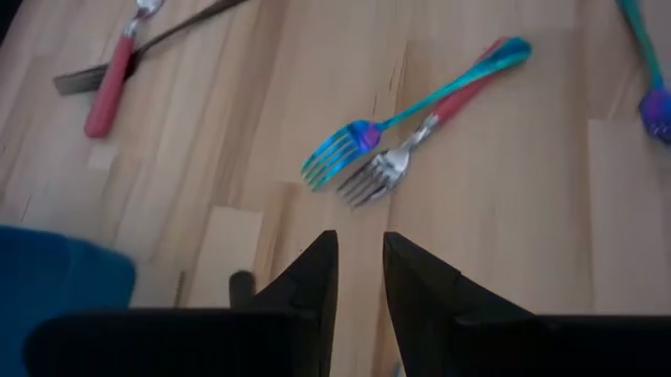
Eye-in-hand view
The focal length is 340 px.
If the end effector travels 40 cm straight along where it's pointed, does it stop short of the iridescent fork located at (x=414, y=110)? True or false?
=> False.
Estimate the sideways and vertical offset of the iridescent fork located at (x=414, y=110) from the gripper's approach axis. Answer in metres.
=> 0.047 m right; 0.026 m up.
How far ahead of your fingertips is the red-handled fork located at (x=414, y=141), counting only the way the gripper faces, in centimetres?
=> About 15.8 cm.
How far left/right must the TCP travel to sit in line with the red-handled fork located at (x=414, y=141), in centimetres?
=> 4.7 cm right.
